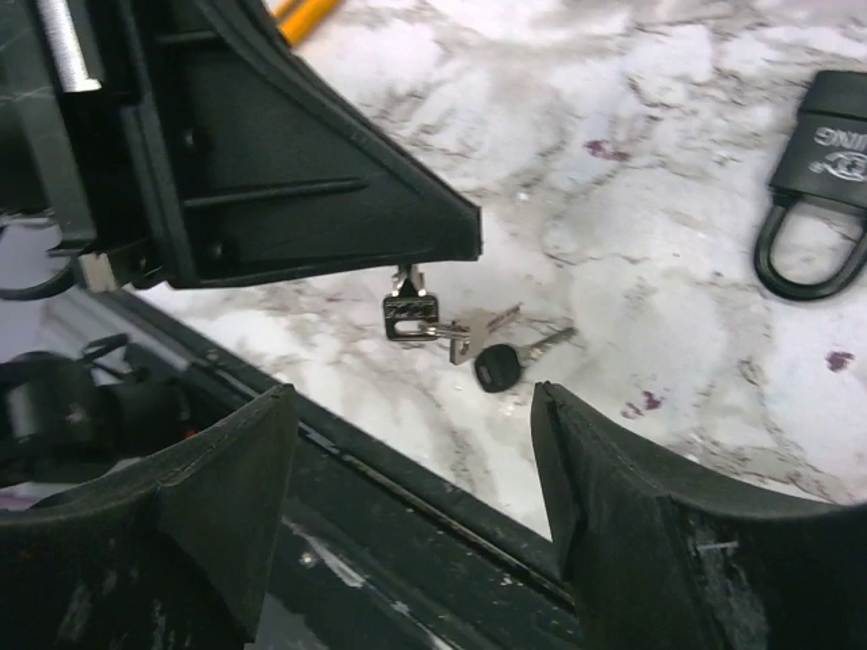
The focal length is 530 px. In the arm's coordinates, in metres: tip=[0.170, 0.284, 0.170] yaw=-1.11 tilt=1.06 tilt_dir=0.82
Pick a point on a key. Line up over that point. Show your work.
Key: pixel (501, 364)
Where the gripper would land: (587, 384)
Gap right in the image ≈ -0.047 m
Gap up in the image ≈ 0.012 m
Image right, in the arm's axes = (cos(yaw), sin(yaw)) = (cos(-1.11), sin(-1.11)) = (0.445, -0.896)
Image up, in the arm's axes = (-sin(yaw), cos(yaw)) = (0.896, 0.445)
Move = gap right × image right + gap up × image up = -0.047 × (0.445, -0.896) + 0.012 × (0.896, 0.445) = (-0.010, 0.047) m
Target = tip + move = (0.170, 0.284) + (-0.010, 0.047) = (0.160, 0.331) m
Length of the move = √((-0.010)² + 0.047²) = 0.048 m
Lined up before moving (within 0.02 m)? 0.048 ≥ 0.02, so no
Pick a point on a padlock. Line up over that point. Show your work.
Padlock: pixel (822, 163)
Where the gripper would land: (587, 384)
Gap right in the image ≈ 0.106 m
Gap up in the image ≈ 0.088 m
Image right, in the arm's axes = (cos(yaw), sin(yaw)) = (cos(-1.11), sin(-1.11)) = (0.445, -0.896)
Image up, in the arm's axes = (-sin(yaw), cos(yaw)) = (0.896, 0.445)
Move = gap right × image right + gap up × image up = 0.106 × (0.445, -0.896) + 0.088 × (0.896, 0.445) = (0.126, -0.056) m
Target = tip + move = (0.170, 0.284) + (0.126, -0.056) = (0.296, 0.228) m
Length of the move = √(0.126² + (-0.056)²) = 0.138 m
Lined up before moving (within 0.02 m)? 0.138 ≥ 0.02, so no
